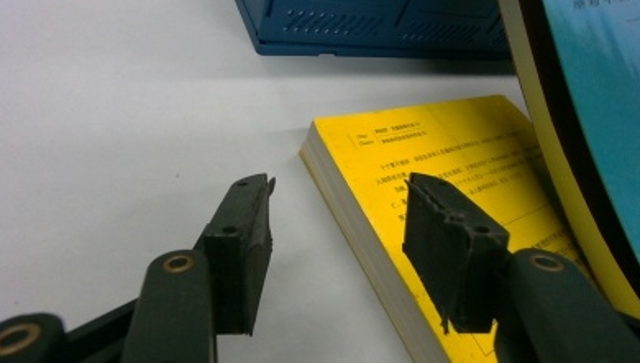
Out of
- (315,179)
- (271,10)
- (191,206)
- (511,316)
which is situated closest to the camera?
(511,316)

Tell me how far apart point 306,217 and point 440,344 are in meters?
0.066

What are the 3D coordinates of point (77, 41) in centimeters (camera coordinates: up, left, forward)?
(6.6, 11.5, 16.2)

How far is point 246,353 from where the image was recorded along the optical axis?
11.1cm

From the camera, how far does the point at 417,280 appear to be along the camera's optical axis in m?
0.121

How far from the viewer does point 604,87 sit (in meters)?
0.145

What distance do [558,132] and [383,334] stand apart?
0.341 ft

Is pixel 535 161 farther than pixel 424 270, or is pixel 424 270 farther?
pixel 535 161

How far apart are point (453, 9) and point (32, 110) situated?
23.1 centimetres

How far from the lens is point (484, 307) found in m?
0.072

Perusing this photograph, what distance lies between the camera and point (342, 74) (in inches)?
8.30

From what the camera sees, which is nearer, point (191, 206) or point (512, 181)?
point (191, 206)

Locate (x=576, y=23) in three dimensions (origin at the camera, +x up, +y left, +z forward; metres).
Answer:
(0.063, -0.103, 0.143)

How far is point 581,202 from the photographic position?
143mm

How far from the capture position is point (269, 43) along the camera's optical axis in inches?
7.72

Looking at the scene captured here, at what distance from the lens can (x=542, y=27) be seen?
140mm

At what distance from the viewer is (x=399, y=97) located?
0.215 m

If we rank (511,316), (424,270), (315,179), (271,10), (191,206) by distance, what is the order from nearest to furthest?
1. (511,316)
2. (424,270)
3. (191,206)
4. (315,179)
5. (271,10)

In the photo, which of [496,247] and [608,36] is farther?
[608,36]

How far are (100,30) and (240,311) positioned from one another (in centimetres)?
17.0

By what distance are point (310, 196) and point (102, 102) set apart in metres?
0.098

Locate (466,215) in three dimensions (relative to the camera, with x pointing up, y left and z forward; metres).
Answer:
(-0.007, -0.030, 0.075)

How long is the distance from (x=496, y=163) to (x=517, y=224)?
0.110 feet
